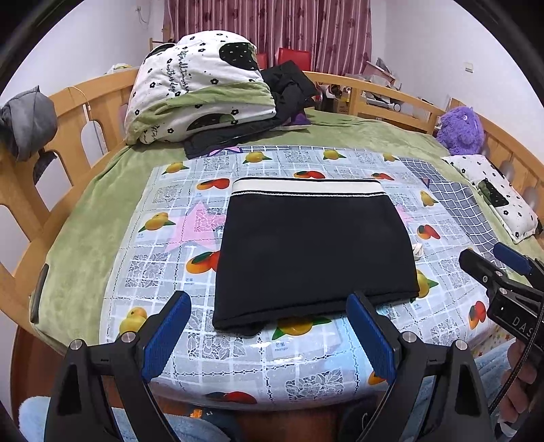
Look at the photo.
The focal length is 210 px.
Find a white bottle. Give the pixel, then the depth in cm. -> not in frame
Point to a quilt. -> (201, 92)
I want to know how far the cloth seen at (238, 354) is from the surface at (96, 262). Use cm. -> about 33.7 cm
Tell me the distance from the viewpoint to the surface at (187, 197). Use cm. -> about 46.7 cm
I want to know how far the surface at (338, 187) is from the camera. Use cm. -> about 39.0 cm
